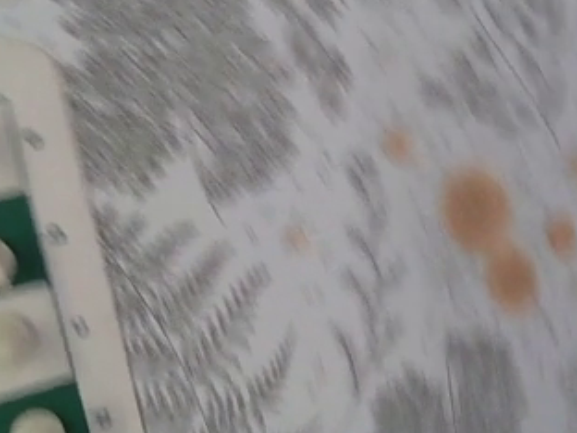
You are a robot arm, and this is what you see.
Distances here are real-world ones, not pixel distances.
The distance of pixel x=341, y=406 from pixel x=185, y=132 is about 13.8 cm.
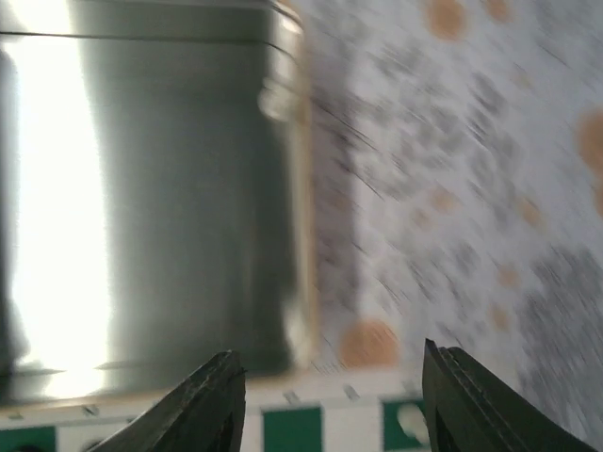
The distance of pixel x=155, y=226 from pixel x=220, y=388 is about 17.0 cm.
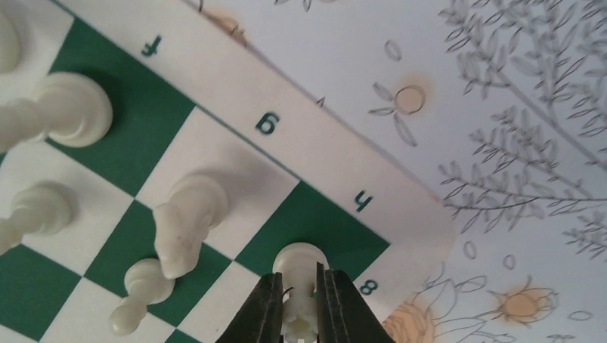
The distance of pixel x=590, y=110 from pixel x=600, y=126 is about 0.6 cm.
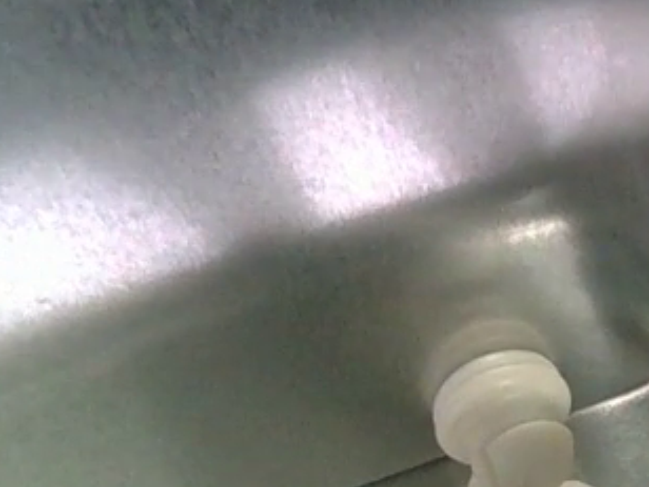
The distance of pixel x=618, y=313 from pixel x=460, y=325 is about 2.1 cm.
